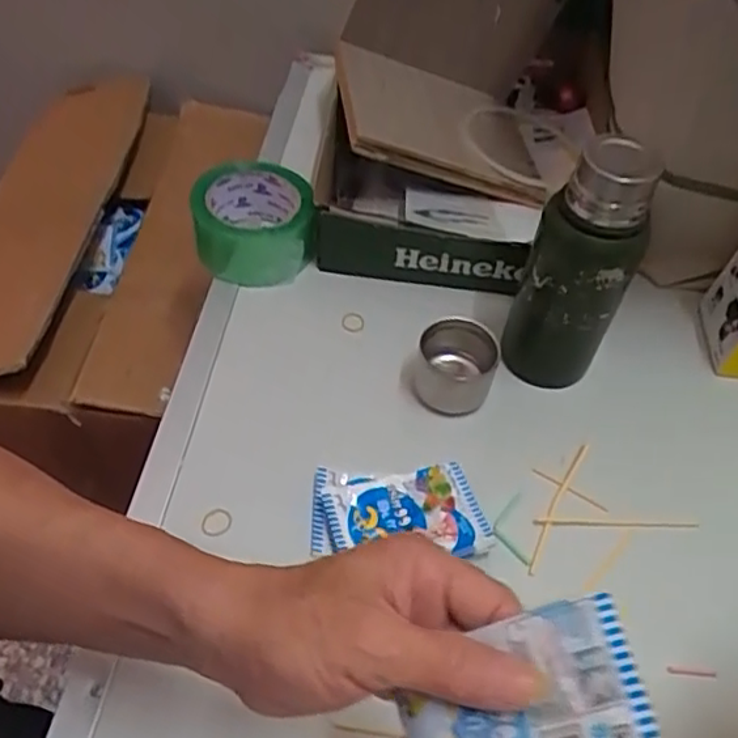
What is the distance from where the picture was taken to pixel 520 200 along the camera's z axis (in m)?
0.70

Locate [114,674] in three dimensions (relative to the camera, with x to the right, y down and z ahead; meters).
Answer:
(-0.153, 0.184, 0.447)

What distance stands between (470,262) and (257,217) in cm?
20.9

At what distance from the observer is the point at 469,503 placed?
52.5 cm

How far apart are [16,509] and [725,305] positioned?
0.57m

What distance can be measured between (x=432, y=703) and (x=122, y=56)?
3.348ft

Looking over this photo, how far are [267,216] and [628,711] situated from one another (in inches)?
21.42

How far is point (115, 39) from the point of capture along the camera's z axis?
3.440 feet

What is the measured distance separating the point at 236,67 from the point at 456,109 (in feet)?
1.32

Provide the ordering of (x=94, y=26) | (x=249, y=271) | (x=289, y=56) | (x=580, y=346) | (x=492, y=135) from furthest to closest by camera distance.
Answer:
1. (x=94, y=26)
2. (x=289, y=56)
3. (x=492, y=135)
4. (x=249, y=271)
5. (x=580, y=346)

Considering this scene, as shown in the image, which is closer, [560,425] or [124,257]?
[560,425]

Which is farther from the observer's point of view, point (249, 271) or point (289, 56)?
point (289, 56)

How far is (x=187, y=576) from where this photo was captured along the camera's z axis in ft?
1.03

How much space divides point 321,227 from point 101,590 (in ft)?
1.25

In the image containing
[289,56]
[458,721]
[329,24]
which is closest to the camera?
[458,721]

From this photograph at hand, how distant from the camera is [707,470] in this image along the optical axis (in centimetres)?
59.9

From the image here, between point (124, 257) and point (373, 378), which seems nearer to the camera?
point (373, 378)

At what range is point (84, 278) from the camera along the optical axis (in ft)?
2.92

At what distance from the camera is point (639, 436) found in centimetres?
61.1

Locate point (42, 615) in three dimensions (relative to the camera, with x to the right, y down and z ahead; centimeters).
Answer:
(-15.1, 11.4, 34.3)

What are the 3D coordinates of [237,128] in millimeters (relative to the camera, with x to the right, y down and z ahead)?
(-169, -309, 953)

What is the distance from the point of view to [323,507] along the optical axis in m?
0.51

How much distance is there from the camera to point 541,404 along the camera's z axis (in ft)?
2.01
